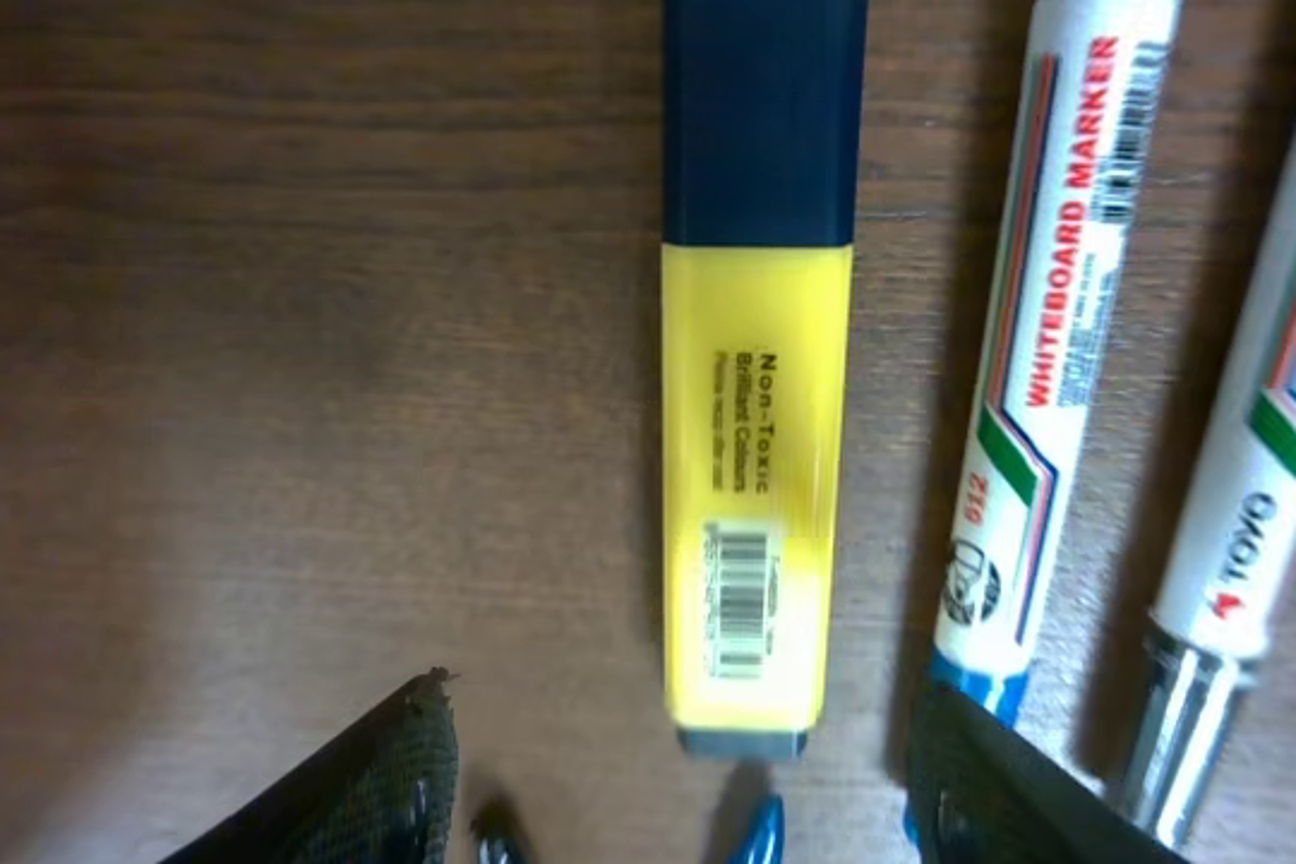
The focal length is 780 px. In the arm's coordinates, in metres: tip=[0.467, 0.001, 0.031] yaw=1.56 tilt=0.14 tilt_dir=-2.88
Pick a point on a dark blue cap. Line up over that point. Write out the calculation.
Dark blue cap: at (764, 56)
Where the gripper would land: (690, 616)
Gap right in the picture: about 0.008 m
Gap up in the picture: about 0.077 m
Picture right, in the arm's axes = (cos(yaw), sin(yaw)) = (cos(1.56), sin(1.56)) = (0.011, 1.000)
Picture up, in the arm's axes = (-sin(yaw), cos(yaw)) = (-1.000, 0.011)
Move = gap right * picture right + gap up * picture up = 0.008 * (0.011, 1.000) + 0.077 * (-1.000, 0.011) = (-0.077, 0.009) m
New position = tip + move = (0.467, 0.001) + (-0.077, 0.009) = (0.390, 0.010) m
Length of the move = sqrt((-0.077)^2 + 0.009^2) = 0.078 m
Already lined up (within 0.02 m)? 0.078 >= 0.02, so no
